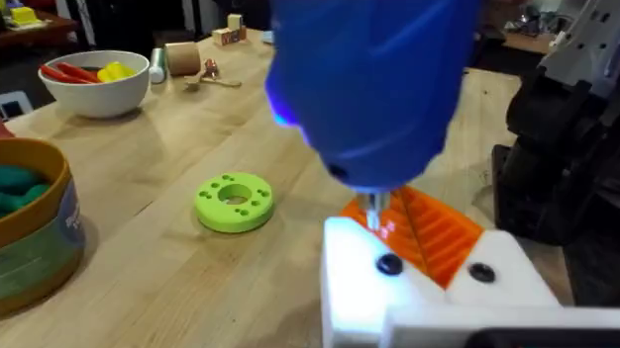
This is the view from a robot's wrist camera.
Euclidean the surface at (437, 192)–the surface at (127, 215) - 0.376m
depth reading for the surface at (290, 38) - 0.077m
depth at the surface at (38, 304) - 0.305m
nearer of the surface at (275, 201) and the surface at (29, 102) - The surface at (275, 201)
